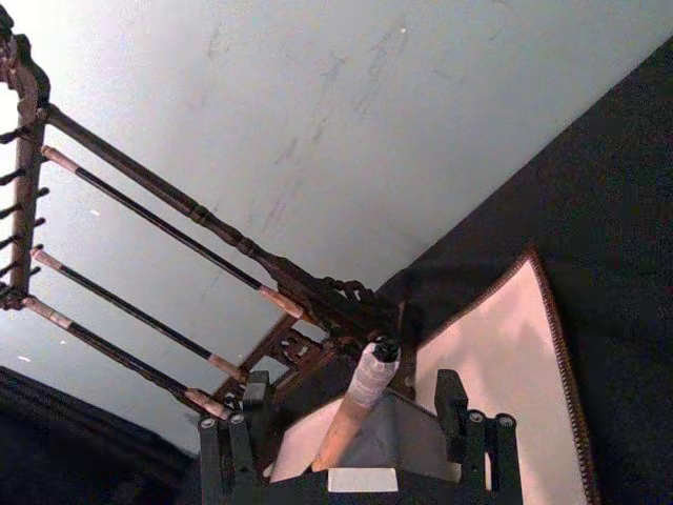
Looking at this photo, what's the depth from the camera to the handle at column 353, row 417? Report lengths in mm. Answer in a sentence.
From the lens, the handle at column 353, row 417 is about 187 millimetres away.

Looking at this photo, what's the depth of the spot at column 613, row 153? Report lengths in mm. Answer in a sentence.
From the lens, the spot at column 613, row 153 is about 261 millimetres away.

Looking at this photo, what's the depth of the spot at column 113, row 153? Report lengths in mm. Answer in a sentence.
From the lens, the spot at column 113, row 153 is about 287 millimetres away.

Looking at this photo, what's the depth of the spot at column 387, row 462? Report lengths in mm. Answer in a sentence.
From the lens, the spot at column 387, row 462 is about 208 millimetres away.

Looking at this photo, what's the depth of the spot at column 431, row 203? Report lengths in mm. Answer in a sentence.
From the lens, the spot at column 431, row 203 is about 421 millimetres away.

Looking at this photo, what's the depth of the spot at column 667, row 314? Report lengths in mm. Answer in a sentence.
From the lens, the spot at column 667, row 314 is about 171 millimetres away.

